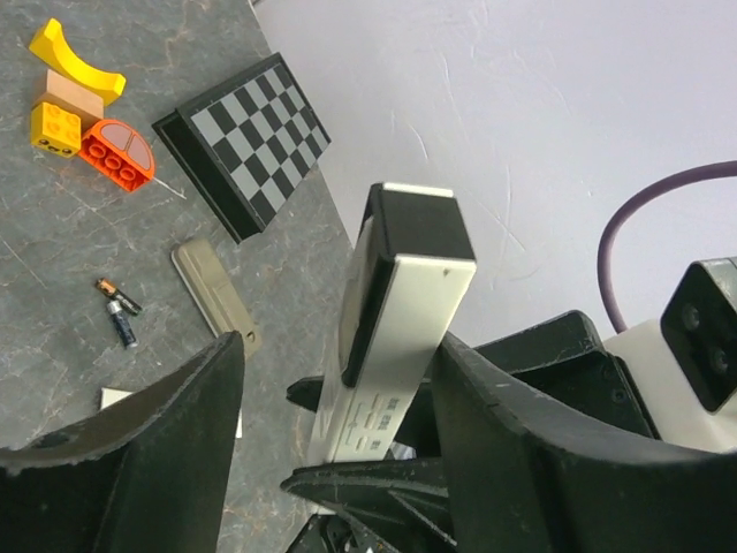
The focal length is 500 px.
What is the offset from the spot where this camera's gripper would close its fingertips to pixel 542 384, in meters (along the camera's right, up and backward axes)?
(0.081, -0.025, -0.058)

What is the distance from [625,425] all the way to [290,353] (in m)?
0.45

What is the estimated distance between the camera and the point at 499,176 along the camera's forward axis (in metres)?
0.78

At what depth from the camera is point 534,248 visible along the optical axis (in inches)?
30.92

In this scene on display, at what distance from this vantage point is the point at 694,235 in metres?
0.71

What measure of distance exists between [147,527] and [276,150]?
0.62m

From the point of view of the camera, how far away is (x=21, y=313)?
0.33m

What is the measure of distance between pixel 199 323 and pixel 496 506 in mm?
439

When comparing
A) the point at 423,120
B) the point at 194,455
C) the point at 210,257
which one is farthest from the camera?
the point at 423,120

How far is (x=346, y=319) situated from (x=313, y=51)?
803 millimetres

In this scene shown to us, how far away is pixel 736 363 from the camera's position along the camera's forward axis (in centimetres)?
16.5

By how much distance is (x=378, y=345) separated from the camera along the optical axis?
0.418 ft

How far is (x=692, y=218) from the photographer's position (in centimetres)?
70.8

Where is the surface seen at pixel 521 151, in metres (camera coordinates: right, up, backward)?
(0.228, 0.188, -0.761)

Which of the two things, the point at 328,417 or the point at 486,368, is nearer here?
the point at 486,368

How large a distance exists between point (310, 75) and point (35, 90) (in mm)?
515

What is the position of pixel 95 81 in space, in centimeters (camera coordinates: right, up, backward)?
(-25.3, 18.1, -44.4)

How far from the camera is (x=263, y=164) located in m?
0.61

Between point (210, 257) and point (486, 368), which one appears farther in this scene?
point (210, 257)

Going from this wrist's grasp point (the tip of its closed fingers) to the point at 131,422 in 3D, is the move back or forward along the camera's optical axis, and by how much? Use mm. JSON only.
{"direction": "back", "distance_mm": 70}

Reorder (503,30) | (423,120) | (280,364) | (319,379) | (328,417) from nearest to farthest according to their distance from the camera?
(328,417), (319,379), (280,364), (503,30), (423,120)

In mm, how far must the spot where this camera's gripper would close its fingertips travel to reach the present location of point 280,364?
440

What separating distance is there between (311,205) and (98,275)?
0.40 meters

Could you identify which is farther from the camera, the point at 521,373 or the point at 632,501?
the point at 521,373

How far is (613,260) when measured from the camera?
0.76m

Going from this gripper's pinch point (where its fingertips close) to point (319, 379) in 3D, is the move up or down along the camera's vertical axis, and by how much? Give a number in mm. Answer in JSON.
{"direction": "down", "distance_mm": 21}

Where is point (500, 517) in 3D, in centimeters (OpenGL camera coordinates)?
(2.2, -4.0, -8.4)
